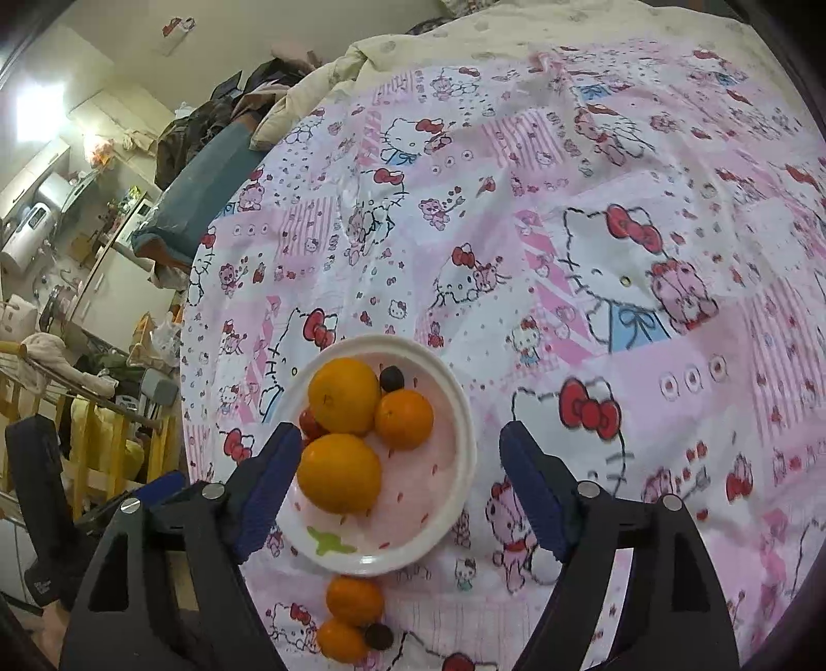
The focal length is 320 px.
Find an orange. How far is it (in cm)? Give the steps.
Pixel: (344, 394)
Opposite edges: (307, 390), (380, 401)
Size in the image = sqrt((380 - 307)^2 + (401 - 390)^2) = 74 px
Real size: about 5.8 cm
Distance = focal length * real size / size in the image = 320 * 5.8 / 74 = 25.1 cm
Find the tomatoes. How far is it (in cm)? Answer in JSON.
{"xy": [311, 424], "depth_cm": 26.2}
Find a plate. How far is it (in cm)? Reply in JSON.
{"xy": [460, 464], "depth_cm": 19.7}
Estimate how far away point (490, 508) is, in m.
0.185
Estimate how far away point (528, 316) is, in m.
0.221
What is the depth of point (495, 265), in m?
0.260
